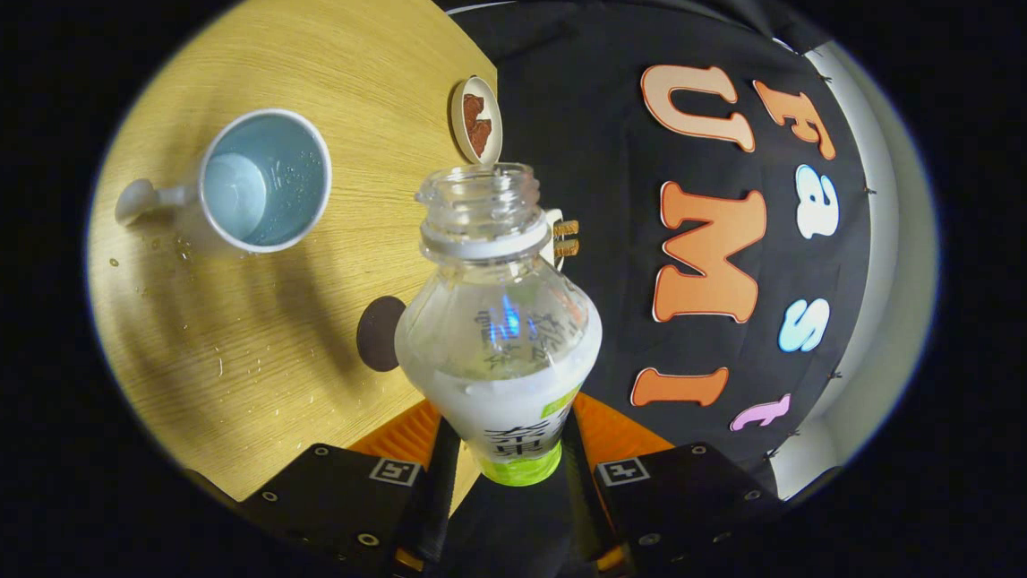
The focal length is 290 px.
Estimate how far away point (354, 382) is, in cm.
26.0
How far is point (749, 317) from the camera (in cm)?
55.6
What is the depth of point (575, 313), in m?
0.080
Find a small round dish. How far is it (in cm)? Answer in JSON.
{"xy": [471, 86], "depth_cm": 48.7}
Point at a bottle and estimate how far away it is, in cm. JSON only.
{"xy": [499, 326], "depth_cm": 7.3}
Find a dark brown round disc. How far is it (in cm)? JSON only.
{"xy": [383, 310], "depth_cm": 32.5}
